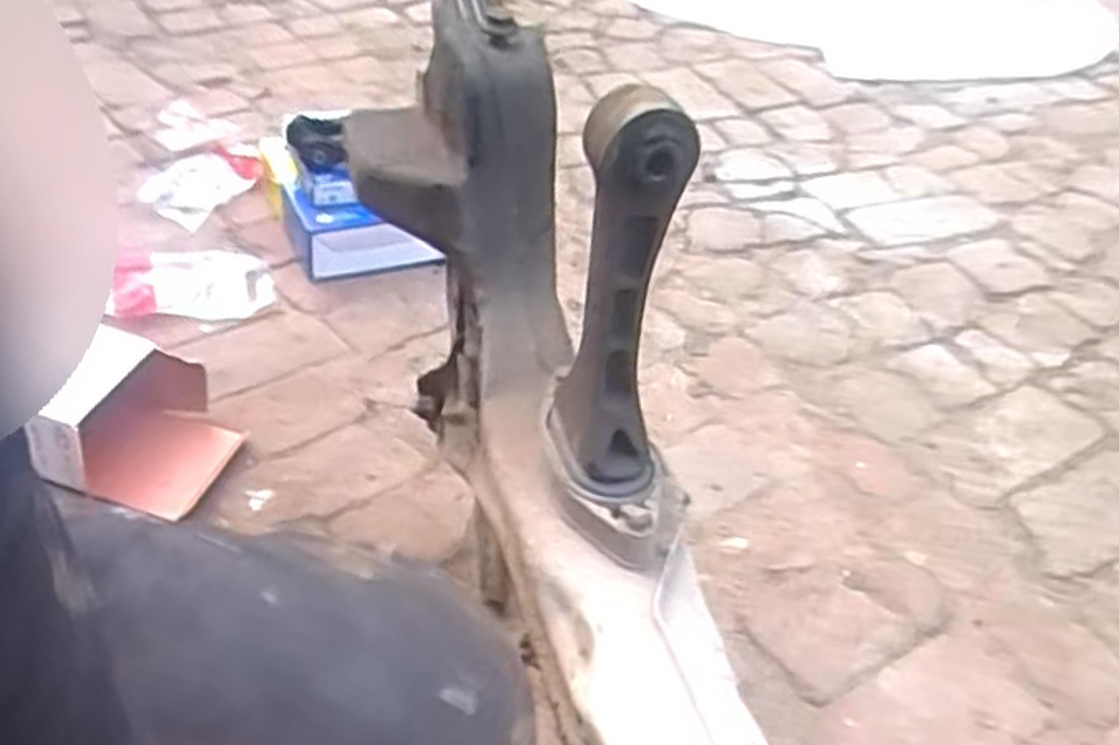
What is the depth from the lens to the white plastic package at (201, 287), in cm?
132.2
